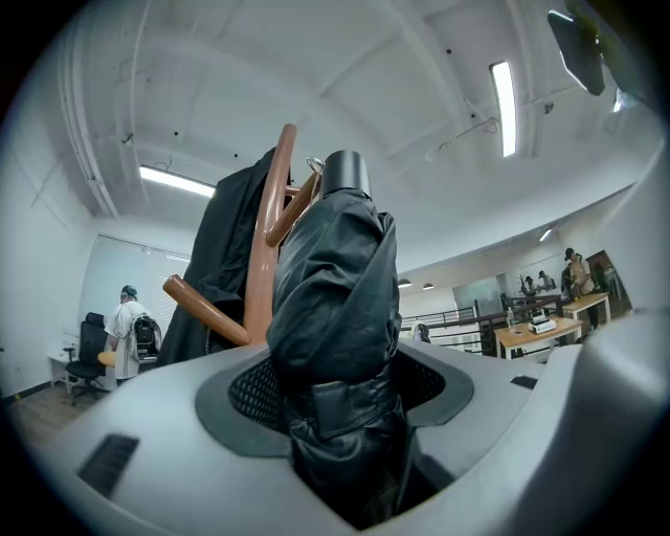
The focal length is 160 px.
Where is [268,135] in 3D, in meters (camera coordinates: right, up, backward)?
(-1.033, 1.976, -1.896)

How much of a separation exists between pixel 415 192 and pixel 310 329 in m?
3.90

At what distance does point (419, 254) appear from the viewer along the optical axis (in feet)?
10.53

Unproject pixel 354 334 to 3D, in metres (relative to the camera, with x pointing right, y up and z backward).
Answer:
(0.010, -0.038, -0.083)

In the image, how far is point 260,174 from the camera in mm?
253

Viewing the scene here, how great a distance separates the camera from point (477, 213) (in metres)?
2.37

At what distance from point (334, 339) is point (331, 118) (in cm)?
274.5

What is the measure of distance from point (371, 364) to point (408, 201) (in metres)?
3.98

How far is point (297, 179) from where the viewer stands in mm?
2790

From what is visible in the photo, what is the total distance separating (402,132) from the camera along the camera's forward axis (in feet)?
6.45

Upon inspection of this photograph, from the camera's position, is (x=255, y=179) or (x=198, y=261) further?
(x=255, y=179)

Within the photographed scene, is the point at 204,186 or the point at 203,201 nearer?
the point at 204,186

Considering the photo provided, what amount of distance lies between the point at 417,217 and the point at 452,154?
1.49 meters

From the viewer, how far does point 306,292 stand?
0.09 meters

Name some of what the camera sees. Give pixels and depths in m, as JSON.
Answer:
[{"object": "folded black umbrella", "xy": [335, 305], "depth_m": 0.085}, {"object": "wooden coat stand", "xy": [264, 242], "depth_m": 0.186}]

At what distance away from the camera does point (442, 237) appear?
288.3cm

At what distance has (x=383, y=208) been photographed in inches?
144.23

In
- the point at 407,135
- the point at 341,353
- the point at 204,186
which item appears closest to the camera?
the point at 341,353
